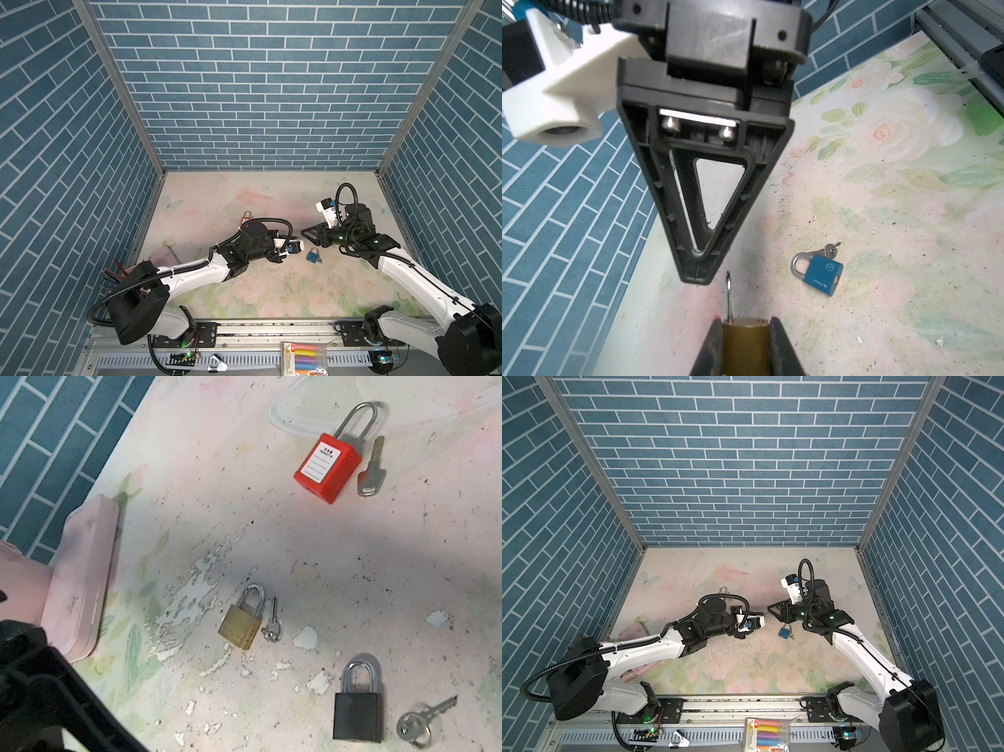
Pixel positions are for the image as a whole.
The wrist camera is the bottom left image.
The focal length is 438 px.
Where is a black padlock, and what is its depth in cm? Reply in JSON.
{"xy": [358, 711], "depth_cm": 28.2}
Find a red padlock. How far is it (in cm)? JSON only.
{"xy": [325, 473], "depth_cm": 36.2}
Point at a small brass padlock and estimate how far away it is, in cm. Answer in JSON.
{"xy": [243, 617], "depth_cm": 37.2}
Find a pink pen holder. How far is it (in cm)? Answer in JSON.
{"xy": [39, 580], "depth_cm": 55.3}
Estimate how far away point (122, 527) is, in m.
0.565
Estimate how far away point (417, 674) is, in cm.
28.0
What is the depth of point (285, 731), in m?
0.320
